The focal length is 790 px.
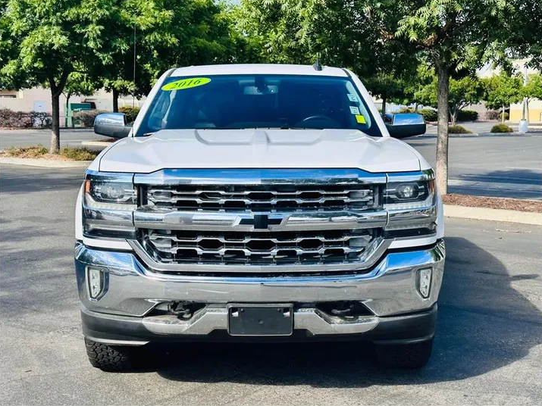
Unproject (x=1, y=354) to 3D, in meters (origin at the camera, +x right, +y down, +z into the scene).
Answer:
(-1.83, 1.03, 5.33)

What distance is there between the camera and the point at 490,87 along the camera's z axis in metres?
77.4

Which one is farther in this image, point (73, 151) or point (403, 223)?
point (73, 151)

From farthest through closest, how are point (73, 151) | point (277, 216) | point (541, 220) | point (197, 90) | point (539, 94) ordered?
1. point (539, 94)
2. point (73, 151)
3. point (541, 220)
4. point (197, 90)
5. point (277, 216)

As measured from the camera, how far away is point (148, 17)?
22212mm

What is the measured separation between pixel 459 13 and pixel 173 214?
10545 mm

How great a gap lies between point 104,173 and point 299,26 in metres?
10.6

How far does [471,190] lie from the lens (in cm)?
1702

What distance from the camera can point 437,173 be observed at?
1511 centimetres

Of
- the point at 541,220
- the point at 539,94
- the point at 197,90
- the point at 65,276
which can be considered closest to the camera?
the point at 197,90

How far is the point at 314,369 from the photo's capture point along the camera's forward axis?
198 inches

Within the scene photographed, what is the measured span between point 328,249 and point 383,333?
1.86 feet

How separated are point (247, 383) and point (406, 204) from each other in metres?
1.45

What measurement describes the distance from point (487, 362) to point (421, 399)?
0.93m

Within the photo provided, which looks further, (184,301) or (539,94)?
(539,94)

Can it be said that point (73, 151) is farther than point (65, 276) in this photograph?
Yes

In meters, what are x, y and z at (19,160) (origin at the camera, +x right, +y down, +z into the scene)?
(-7.59, -1.27, 23.71)

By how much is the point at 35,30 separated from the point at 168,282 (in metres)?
19.4

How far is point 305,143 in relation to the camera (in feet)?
15.8

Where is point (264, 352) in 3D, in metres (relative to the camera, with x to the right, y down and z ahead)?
(-0.05, 1.02, 5.35)

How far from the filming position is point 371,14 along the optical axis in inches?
562

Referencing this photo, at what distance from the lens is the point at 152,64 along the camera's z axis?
77.3 ft

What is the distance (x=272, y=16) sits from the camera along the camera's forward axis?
48.6 ft
